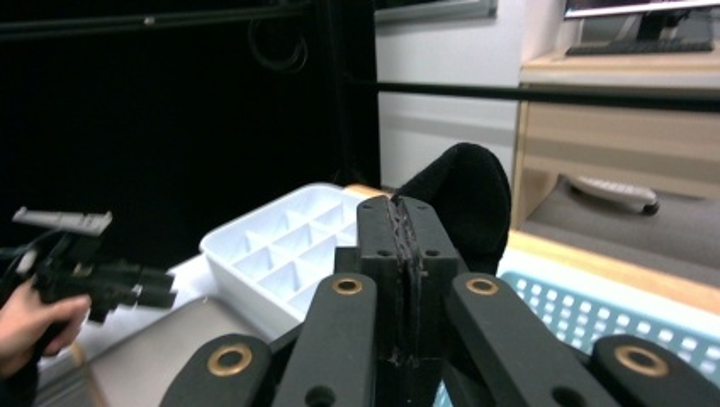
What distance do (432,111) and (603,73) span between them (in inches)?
27.29

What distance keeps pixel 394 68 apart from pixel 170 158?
1034mm

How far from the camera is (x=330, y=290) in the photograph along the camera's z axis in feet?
0.23

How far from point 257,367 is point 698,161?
158.9 cm

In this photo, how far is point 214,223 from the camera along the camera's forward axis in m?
1.53

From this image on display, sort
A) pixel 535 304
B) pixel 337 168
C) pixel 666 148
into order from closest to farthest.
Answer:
1. pixel 535 304
2. pixel 666 148
3. pixel 337 168

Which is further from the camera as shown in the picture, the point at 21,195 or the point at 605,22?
the point at 605,22

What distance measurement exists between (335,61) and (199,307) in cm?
132.7

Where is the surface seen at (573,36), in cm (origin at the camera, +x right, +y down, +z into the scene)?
(100.5, -78.5, 171.9)

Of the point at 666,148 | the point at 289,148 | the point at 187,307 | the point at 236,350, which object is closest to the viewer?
the point at 236,350

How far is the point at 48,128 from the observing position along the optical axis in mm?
1068

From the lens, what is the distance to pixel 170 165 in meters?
1.35

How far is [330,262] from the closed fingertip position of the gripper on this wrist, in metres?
0.43

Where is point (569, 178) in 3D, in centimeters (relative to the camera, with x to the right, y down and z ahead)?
(109.4, -12.8, 190.7)

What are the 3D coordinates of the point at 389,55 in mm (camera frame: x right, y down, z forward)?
(141, -683, 1693)

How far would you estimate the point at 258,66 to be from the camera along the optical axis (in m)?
1.51

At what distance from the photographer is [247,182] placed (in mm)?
1592

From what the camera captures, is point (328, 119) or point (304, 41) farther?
point (328, 119)

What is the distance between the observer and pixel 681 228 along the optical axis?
61.35 inches

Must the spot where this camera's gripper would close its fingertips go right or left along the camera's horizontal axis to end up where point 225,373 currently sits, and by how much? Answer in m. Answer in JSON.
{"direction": "left", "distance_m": 0.028}

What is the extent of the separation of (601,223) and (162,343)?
180.0cm

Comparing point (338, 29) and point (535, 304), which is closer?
point (535, 304)

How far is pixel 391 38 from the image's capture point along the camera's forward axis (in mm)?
1652

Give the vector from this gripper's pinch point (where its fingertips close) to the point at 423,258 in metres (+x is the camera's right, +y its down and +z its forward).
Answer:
(0.005, 0.005, -0.034)

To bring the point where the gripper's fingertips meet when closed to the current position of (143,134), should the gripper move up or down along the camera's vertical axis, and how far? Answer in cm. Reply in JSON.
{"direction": "up", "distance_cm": 24.2}

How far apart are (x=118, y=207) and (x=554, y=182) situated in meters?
2.00

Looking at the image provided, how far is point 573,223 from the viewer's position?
5.510ft
